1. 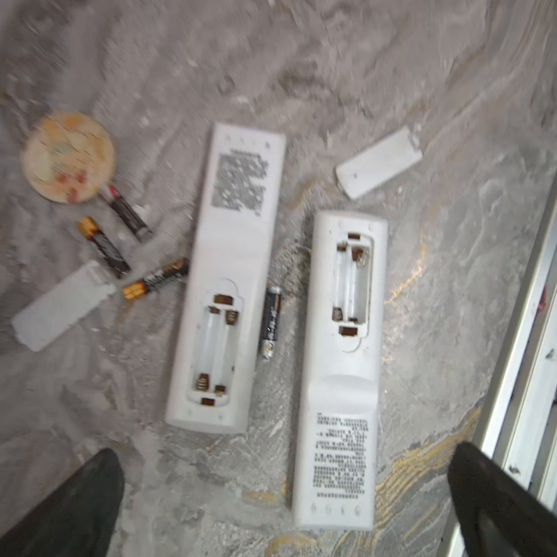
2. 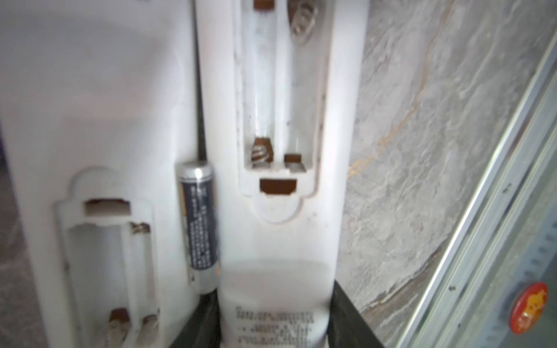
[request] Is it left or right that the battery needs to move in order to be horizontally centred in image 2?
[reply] right
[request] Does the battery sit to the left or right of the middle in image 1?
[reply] left
